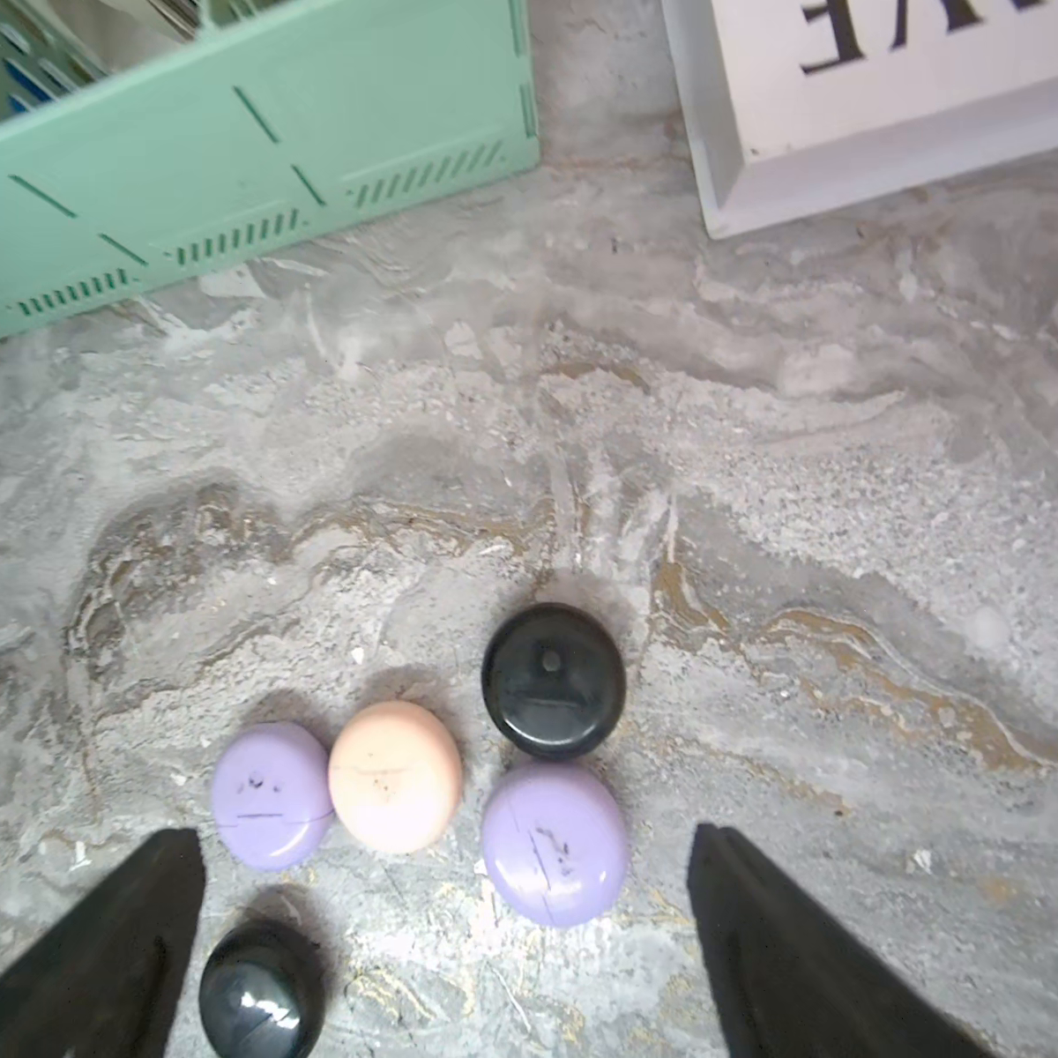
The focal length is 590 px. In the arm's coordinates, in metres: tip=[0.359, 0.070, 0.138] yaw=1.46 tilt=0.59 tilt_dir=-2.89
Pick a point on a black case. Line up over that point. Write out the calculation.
Black case: at (552, 681)
Spot straight below the gripper: (528, 710)
Gap right in the picture ≈ 0.008 m
Gap up in the picture ≈ 0.009 m
Picture right, in the arm's axes = (cos(yaw), sin(yaw)) = (cos(1.46), sin(1.46)) = (0.111, 0.994)
Picture up, in the arm's axes = (-sin(yaw), cos(yaw)) = (-0.994, 0.111)
Move = gap right · picture right + gap up · picture up = 0.008 · (0.111, 0.994) + 0.009 · (-0.994, 0.111) = (-0.008, 0.009) m
Goal = tip + move = (0.359, 0.070) + (-0.008, 0.009) = (0.351, 0.079) m
Length of the move = √((-0.008)² + 0.009²) = 0.012 m
Lined up to begin with (within 0.02 m)? 0.012 < 0.02, so yes
